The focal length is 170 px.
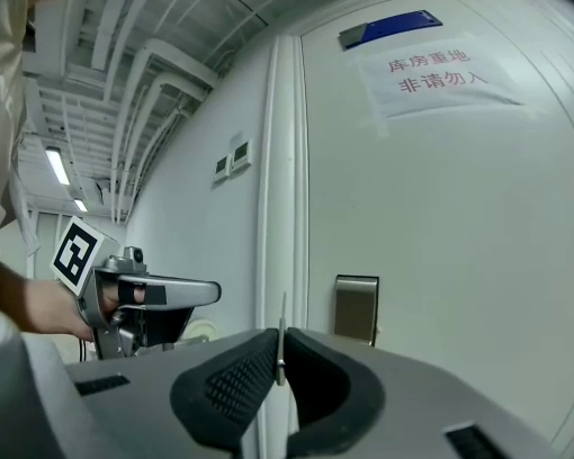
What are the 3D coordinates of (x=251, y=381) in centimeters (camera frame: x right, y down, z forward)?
(-1.7, 7.5, 6.3)

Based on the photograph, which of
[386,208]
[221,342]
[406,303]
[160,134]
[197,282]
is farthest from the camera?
[160,134]

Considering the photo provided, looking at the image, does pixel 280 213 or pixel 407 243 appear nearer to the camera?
pixel 407 243

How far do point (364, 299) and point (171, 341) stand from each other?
0.284 meters

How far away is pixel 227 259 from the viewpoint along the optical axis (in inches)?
18.92

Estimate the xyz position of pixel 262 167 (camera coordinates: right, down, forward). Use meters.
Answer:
(-0.058, -0.153, 0.400)

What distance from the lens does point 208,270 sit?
0.536 meters

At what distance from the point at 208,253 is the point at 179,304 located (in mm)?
438

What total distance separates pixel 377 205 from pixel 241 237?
342 millimetres

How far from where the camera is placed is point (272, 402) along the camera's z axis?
290 millimetres

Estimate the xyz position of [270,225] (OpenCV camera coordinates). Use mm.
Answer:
(-35, -9, 365)

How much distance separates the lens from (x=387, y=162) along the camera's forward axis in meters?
0.263

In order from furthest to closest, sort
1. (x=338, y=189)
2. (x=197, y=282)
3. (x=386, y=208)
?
(x=338, y=189) → (x=386, y=208) → (x=197, y=282)

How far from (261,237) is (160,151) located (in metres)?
1.944

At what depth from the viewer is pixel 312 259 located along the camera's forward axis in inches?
12.67

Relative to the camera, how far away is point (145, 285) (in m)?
0.131

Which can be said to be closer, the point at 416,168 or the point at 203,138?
the point at 416,168

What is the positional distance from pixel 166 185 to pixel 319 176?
1.185 m

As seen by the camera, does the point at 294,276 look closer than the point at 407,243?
No

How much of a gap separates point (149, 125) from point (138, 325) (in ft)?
6.380

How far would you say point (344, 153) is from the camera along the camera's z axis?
0.315 metres

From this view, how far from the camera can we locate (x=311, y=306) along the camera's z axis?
12.00 inches

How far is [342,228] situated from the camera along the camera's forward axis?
0.296m
